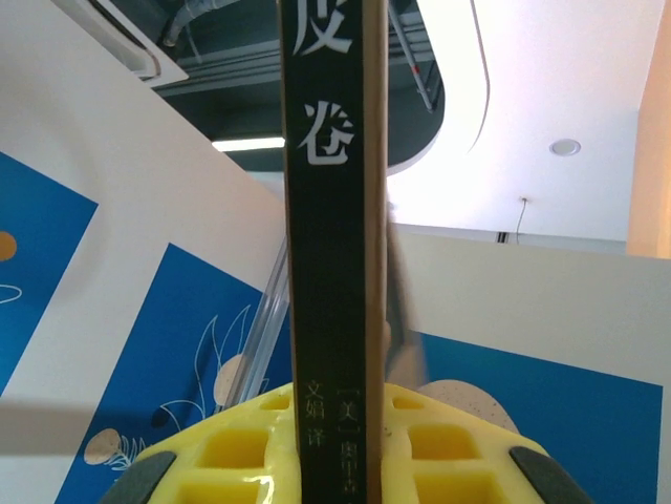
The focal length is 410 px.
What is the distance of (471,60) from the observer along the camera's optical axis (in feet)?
5.958

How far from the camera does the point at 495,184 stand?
101.23 inches

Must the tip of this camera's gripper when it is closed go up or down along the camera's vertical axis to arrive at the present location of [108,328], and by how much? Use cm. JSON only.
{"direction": "down", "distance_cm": 7.3}

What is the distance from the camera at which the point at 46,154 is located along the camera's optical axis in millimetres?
490

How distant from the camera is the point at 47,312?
1.670 feet

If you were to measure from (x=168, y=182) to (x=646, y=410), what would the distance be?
747 millimetres

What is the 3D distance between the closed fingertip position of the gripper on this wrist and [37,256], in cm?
54.0

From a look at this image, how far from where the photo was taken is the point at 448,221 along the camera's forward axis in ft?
10.303

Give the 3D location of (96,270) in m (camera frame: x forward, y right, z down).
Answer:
(0.557, -0.325, 0.026)

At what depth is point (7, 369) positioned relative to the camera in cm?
48.0

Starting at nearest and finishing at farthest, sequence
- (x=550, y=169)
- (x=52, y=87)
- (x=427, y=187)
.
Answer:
(x=52, y=87) < (x=550, y=169) < (x=427, y=187)

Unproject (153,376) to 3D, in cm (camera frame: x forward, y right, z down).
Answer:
(65.0, -28.9, 19.8)

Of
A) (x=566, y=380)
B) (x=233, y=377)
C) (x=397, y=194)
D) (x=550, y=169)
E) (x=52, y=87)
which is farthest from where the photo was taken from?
(x=397, y=194)

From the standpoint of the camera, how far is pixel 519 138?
2150mm

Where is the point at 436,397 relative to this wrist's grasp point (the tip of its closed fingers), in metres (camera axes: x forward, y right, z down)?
(0.574, 0.162, 0.202)

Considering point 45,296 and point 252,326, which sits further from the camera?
point 252,326

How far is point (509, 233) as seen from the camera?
3011mm

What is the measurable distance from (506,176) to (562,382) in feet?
6.892

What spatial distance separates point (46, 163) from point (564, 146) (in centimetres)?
224.9

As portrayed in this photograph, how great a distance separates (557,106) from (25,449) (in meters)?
2.181

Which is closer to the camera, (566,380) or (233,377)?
(566,380)

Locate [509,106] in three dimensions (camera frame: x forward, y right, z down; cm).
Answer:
(199.3, 84.1, -70.4)

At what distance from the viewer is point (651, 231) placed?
1.218 metres

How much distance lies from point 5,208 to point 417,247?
624 mm

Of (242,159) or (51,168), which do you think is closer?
(51,168)

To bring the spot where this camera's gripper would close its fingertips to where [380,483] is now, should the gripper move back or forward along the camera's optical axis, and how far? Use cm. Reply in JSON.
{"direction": "back", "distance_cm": 2.9}

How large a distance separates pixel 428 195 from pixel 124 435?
8.602ft
